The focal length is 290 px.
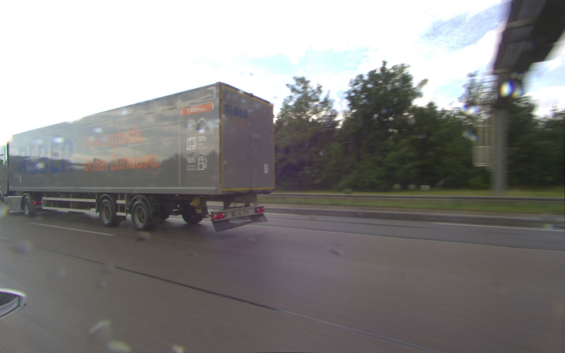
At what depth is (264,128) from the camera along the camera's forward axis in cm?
755

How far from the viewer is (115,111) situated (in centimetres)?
988

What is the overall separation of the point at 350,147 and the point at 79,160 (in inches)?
1100

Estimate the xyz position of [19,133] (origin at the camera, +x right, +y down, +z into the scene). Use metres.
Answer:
(-13.18, -2.33, 14.47)

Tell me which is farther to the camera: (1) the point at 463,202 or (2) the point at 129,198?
(1) the point at 463,202

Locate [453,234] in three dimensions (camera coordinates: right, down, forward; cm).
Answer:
(506, 149, 859)

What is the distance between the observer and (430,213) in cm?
1484

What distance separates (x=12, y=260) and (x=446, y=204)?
19.6 metres

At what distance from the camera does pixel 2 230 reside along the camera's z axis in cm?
935

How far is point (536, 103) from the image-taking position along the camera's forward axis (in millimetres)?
24780

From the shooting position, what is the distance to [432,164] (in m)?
29.3

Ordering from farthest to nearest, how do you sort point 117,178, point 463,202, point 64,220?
point 463,202, point 64,220, point 117,178

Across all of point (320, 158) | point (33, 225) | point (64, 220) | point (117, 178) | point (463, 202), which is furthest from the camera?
point (320, 158)

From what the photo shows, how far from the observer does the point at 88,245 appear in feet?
23.3

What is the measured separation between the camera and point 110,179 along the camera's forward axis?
972 cm

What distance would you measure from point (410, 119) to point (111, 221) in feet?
91.6

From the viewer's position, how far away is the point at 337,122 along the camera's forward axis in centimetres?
3543

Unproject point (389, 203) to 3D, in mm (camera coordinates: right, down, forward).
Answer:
(6963, 1368, 18949)

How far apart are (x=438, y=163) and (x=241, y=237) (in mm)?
28886

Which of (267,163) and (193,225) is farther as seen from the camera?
(193,225)

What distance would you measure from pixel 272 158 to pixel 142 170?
4.43 meters

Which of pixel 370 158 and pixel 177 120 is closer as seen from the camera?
pixel 177 120

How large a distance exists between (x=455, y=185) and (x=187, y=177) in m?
28.6
